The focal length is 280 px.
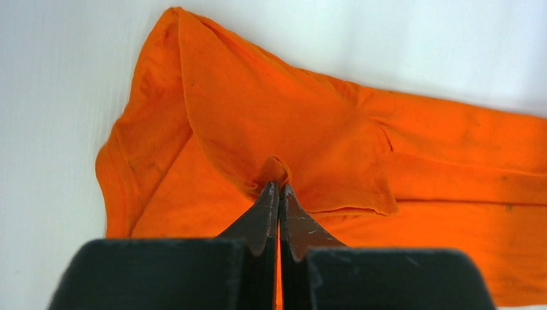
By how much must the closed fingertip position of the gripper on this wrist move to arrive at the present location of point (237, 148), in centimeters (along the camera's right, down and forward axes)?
(-3.3, -2.4, 7.2)

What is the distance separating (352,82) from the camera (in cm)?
25.2

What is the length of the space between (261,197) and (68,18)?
208mm

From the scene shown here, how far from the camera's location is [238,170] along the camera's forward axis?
8.34 inches

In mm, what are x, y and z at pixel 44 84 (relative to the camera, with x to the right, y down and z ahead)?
(-177, -53, 208)

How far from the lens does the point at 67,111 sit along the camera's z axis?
8.46 inches

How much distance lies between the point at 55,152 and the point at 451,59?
0.37 m

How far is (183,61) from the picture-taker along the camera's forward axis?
8.15 inches

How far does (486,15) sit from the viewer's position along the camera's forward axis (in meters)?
0.28

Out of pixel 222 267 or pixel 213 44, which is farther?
pixel 213 44

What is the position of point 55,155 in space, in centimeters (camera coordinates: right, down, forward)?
(-17.7, 0.0, 21.8)

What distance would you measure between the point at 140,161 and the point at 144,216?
4.7 cm

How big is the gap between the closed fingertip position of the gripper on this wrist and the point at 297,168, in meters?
0.09

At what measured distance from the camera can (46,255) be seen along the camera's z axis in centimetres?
23.0

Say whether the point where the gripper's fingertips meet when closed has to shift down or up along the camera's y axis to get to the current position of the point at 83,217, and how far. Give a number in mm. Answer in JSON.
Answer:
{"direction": "down", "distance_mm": 33}

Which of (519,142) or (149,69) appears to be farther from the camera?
(519,142)

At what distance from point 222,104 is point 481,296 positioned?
209 mm

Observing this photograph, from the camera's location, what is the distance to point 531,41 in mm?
292

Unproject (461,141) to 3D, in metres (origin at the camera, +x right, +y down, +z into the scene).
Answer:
(0.190, -0.014, 0.286)

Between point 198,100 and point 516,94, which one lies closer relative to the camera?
point 198,100

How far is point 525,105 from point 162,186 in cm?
38.7

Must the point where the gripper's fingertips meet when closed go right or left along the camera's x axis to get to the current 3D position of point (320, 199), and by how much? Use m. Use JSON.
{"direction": "right", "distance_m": 0.036}

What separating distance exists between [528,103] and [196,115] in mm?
355

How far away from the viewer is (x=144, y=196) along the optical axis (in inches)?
9.03

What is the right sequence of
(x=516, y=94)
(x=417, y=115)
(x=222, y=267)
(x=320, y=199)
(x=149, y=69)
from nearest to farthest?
(x=222, y=267) < (x=149, y=69) < (x=320, y=199) < (x=417, y=115) < (x=516, y=94)

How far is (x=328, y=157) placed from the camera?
0.24m

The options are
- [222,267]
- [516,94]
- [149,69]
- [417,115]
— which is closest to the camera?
[222,267]
